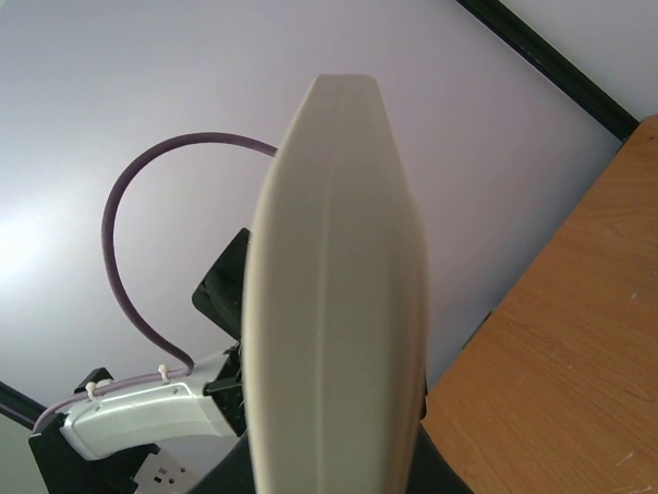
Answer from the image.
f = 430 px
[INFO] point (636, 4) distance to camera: 510 millimetres.
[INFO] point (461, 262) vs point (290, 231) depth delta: 702 millimetres.
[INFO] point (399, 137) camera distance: 727 millimetres.
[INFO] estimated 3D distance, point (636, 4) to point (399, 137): 353 millimetres.
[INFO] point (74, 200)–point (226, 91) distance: 301 millimetres.
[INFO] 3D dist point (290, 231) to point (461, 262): 745 millimetres.
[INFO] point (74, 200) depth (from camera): 687 millimetres.
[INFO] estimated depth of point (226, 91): 683 millimetres.
